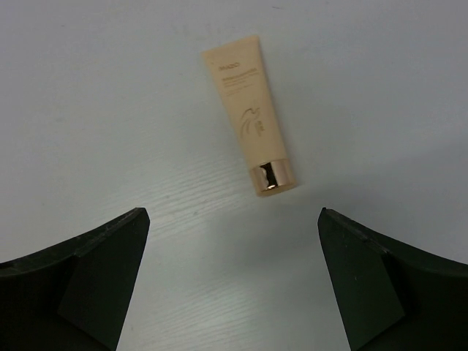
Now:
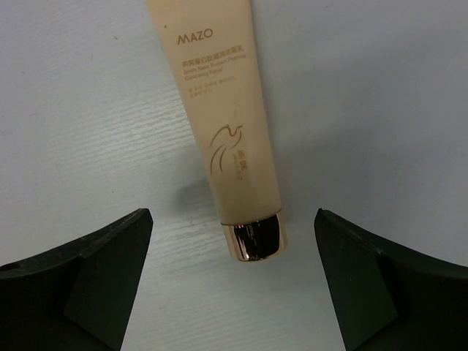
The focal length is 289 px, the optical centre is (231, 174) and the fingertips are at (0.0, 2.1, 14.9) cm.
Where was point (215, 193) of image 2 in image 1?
[243, 148]
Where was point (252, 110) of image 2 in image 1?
[265, 99]
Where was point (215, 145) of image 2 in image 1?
[243, 119]
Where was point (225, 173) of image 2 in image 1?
[250, 134]
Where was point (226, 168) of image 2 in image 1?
[251, 131]
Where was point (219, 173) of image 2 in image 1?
[246, 135]
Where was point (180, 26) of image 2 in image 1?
[221, 62]
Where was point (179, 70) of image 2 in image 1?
[220, 83]
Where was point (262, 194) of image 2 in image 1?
[275, 146]
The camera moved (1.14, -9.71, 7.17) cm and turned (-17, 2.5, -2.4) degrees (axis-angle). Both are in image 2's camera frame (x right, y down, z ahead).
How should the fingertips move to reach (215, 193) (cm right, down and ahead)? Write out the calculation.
In image 1: (243, 148)
Lens distortion: small
With the camera's turn undone = (243, 148) rotated by (17, -2.5, 2.4) degrees = (234, 57)
Shift in y = 57 - 193 = -136 px
Pixels from centre = 57 - 174 = -117 px
Depth = (focal length * move down - pixels from centre * move ahead) / shift = (289 * (-9.71) - (-117) * 7.17) / (-136) = (-2806.19 - (-838.89)) / (-136) = -1967.3 / (-136) = 14.5 cm
Right of the camera = (x - centre x) * depth / focal length = (215 - 231) * 14.5 / 289 = -0.8 cm
Down from the camera = (y - centre y) * depth / focal length = (193 - 174) * 14.5 / 289 = 1.0 cm
Offset = (right, down, depth) - fingertips = (-0.8, 1.0, 14.5) - (0.0, 2.1, 14.9) = (-0.8, -1.1, -0.4) cm
Between the fingers? maybe
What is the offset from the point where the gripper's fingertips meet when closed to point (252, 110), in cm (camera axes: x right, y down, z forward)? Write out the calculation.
In image 1: (265, 99)
Lens distortion: small
With the camera's turn undone = (265, 99) rotated by (17, -2.5, 2.4) degrees = (261, -1)
Shift in y = -1 - 110 = -111 px
Pixels from centre = -1 - 174 = -175 px
Depth = (focal length * move down - pixels from centre * move ahead) / shift = (289 * (-9.71) - (-175) * 7.17) / (-111) = (-2806.19 - (-1254.75)) / (-111) = -1551.44 / (-111) = 14.0 cm
Right of the camera = (x - centre x) * depth / focal length = (252 - 231) * 14.0 / 289 = 1.0 cm
Down from the camera = (y - centre y) * depth / focal length = (110 - 174) * 14.0 / 289 = -3.1 cm
Offset = (right, down, depth) - fingertips = (1.0, -3.1, 14.0) - (0.0, 2.1, 14.9) = (1.0, -5.2, -0.9) cm
Between the fingers? no
